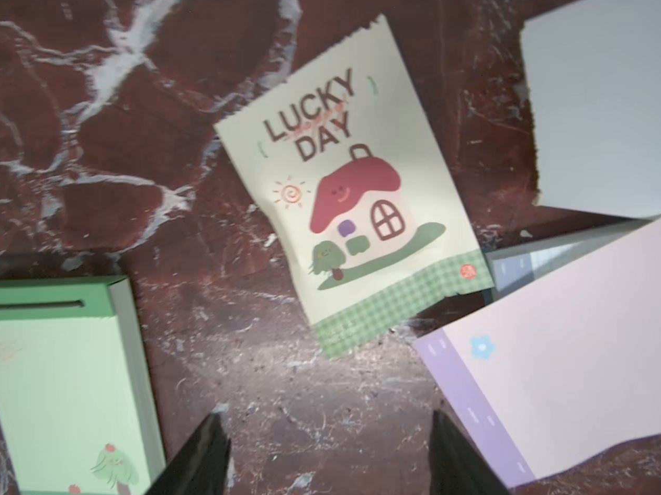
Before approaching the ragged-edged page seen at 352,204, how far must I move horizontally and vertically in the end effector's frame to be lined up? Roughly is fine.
It's 1 cm right and 2 cm up in the gripper's frame.

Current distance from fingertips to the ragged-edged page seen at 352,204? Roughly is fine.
My estimate: 10 cm.

